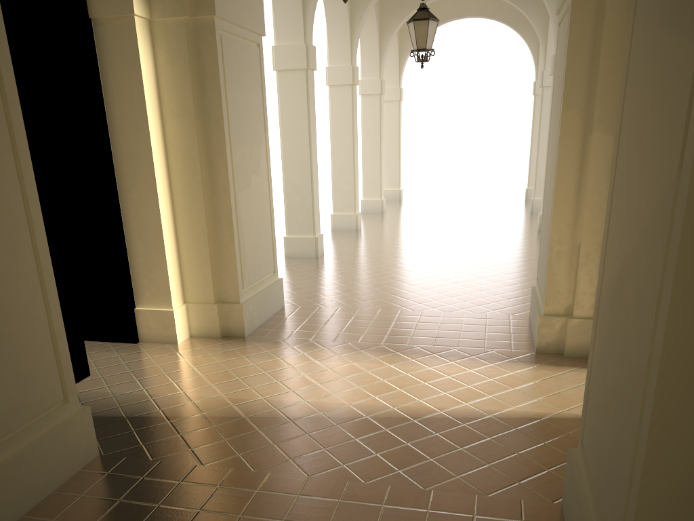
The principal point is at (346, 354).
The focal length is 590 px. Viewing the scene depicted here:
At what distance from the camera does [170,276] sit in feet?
23.2

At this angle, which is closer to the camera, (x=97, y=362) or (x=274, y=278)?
(x=97, y=362)

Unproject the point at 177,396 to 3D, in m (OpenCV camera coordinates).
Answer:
(-1.65, 0.40, 5.78)

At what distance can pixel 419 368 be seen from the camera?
249 inches

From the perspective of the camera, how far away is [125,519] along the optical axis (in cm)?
390

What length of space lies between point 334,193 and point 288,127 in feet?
13.6

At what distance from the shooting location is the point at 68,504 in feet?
13.4

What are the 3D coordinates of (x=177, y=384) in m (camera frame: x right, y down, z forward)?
(-1.73, 0.30, 6.08)

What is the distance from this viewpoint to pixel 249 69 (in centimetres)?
725

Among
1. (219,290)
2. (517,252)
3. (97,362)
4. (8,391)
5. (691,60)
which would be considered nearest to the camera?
(691,60)

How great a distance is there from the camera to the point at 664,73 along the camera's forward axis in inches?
87.8

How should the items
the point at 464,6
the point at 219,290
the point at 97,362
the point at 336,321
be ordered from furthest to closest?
the point at 464,6
the point at 336,321
the point at 219,290
the point at 97,362

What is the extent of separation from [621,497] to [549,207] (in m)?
4.77

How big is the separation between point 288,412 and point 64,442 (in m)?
1.86

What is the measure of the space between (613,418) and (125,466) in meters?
3.49

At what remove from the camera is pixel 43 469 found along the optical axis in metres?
4.14

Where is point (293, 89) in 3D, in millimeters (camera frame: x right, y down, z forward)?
(-1018, -5086, 11356)

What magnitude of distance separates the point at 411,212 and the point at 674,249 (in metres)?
17.8

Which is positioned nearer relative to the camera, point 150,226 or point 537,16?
point 150,226

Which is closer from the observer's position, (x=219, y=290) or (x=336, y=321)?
(x=219, y=290)

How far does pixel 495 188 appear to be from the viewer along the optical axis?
27.1 m

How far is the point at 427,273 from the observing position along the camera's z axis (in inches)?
421

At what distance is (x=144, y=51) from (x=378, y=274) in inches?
215
